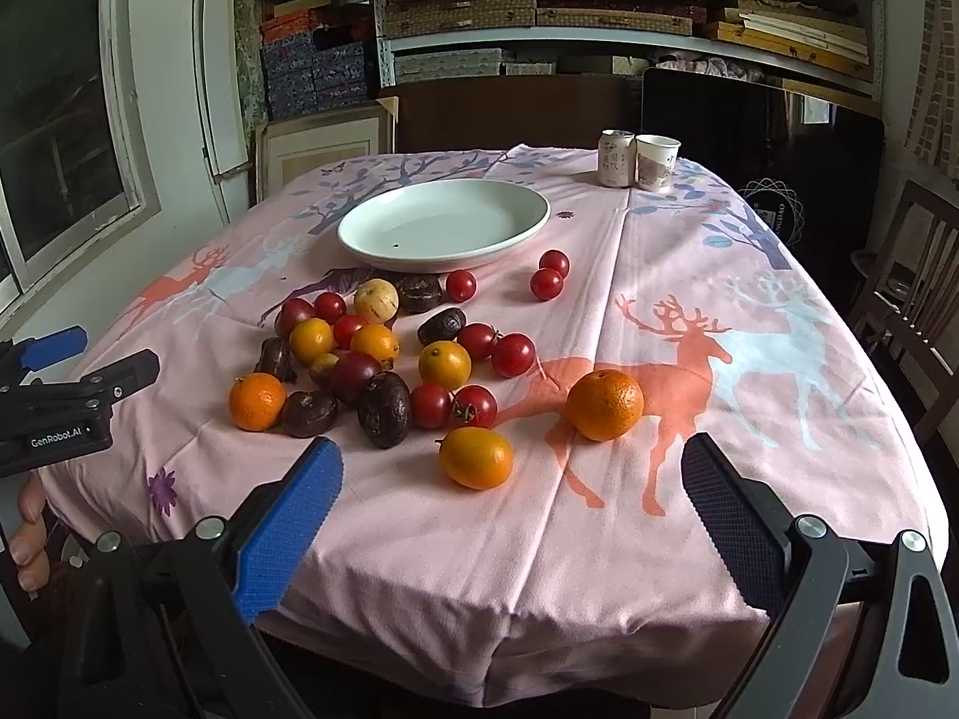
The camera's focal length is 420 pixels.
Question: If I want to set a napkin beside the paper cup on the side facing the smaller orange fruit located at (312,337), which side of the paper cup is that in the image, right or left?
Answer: left

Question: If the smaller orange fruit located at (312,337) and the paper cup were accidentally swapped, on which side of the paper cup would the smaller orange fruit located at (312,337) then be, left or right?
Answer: right

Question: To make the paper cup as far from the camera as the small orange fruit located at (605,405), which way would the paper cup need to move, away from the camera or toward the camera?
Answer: toward the camera

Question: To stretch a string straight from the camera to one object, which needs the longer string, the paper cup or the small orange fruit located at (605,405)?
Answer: the paper cup

